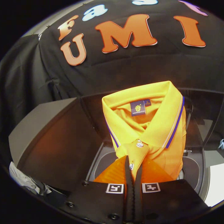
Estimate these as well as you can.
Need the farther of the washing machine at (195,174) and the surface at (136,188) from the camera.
the washing machine at (195,174)

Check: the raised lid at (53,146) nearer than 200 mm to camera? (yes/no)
no

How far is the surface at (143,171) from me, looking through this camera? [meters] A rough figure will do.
Looks like 0.09 m.

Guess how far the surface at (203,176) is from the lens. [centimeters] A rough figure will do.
It's about 15 cm away.

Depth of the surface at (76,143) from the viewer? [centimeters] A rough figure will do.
33 cm.

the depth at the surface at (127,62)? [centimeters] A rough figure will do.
59 cm.

